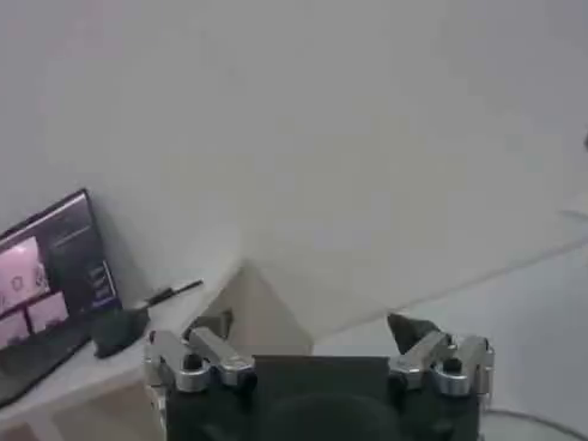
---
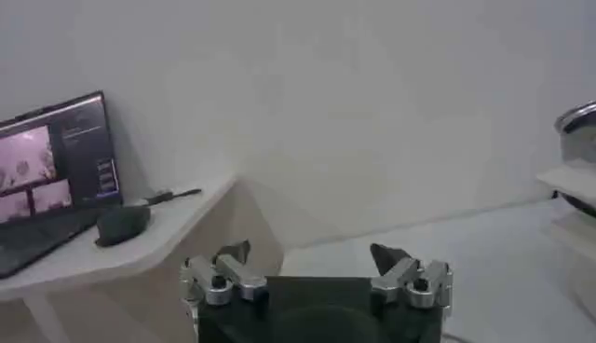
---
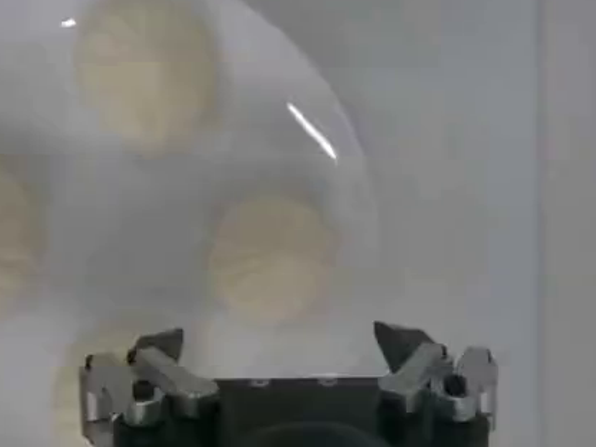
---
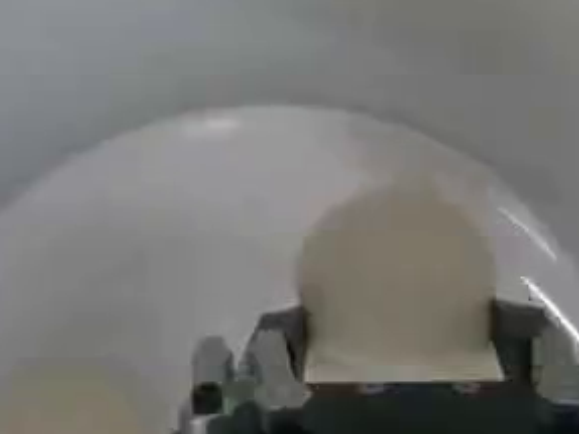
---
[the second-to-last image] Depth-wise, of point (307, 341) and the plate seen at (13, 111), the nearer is the plate seen at (13, 111).
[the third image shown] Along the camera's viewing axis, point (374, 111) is 35.0 cm out.
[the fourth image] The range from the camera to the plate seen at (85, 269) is 27.1 cm.
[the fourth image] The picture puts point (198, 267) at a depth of 28.0 cm.
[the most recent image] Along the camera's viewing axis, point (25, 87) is 27.9 cm out.
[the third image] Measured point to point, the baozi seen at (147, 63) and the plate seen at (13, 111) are 7.8 cm apart.
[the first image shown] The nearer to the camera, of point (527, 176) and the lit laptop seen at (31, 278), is point (527, 176).
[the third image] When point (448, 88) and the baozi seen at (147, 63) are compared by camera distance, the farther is point (448, 88).
